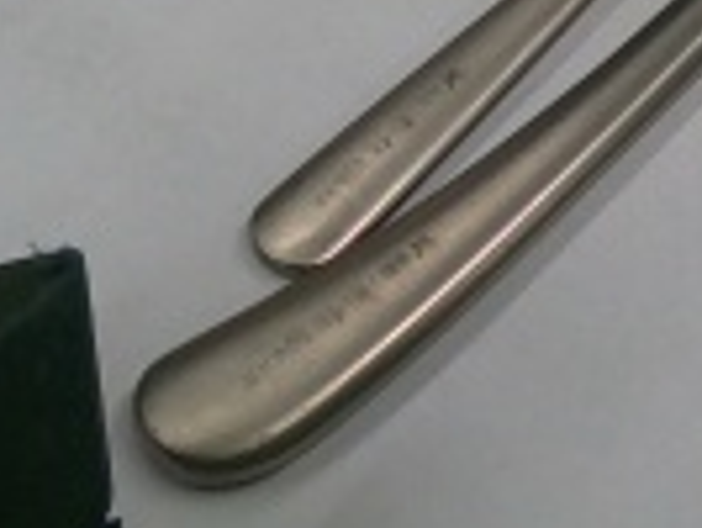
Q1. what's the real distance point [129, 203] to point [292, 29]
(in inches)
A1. 1.5 in

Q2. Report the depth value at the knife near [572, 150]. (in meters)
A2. 0.155 m

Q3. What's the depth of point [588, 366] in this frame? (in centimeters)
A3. 13.9 cm

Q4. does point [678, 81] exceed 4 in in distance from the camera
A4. yep

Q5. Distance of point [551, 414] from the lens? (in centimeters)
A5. 13.5 cm

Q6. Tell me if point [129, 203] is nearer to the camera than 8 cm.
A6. nope

